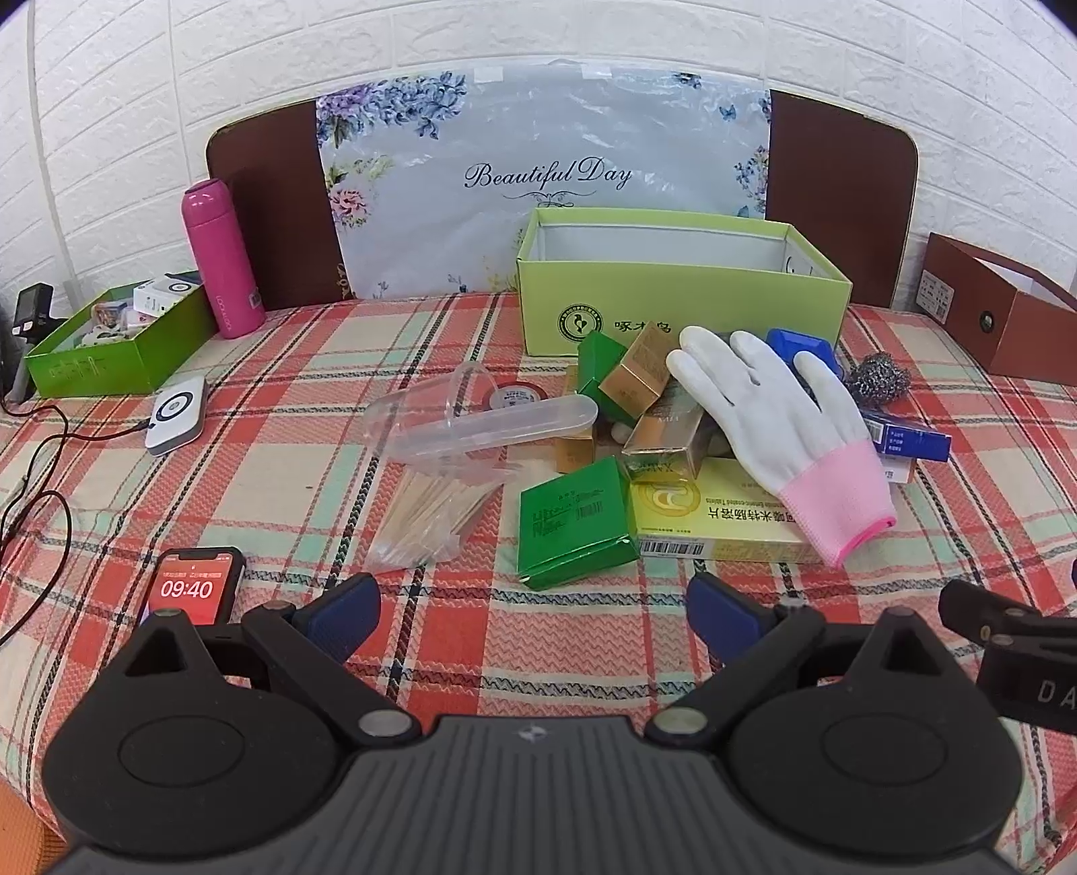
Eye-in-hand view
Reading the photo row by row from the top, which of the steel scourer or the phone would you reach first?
the steel scourer
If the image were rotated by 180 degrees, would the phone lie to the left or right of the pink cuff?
right
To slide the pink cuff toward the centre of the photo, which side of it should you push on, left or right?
right
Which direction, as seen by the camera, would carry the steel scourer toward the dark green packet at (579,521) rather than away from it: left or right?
left
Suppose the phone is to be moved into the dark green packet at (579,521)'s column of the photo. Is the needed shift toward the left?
no
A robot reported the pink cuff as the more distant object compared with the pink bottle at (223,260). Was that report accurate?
no
